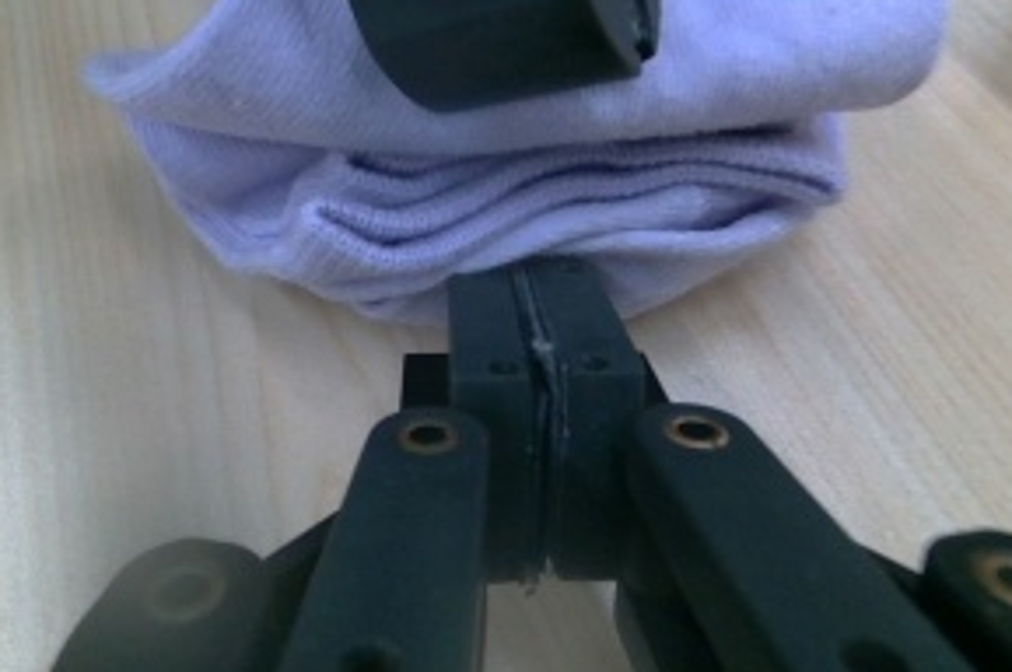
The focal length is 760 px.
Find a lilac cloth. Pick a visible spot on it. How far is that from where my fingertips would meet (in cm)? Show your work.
Where the fingertips would meet: pixel (507, 313), depth ≈ 11.2 cm
Lilac cloth: pixel (348, 190), depth ≈ 9.5 cm
Ahead = object depth − fingertip depth = 9.5 − 11.2 = -1.7 cm
Right of the fingertips ≈ -2.1 cm
Down from the fingertips ≈ -1.6 cm
Distance = √(ahead² + right² + down²) = √((-1.7)² + (-2.1)² + (-1.6)²) = 3.1 cm
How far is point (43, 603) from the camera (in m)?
0.102
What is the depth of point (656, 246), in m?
0.089
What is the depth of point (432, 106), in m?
0.075
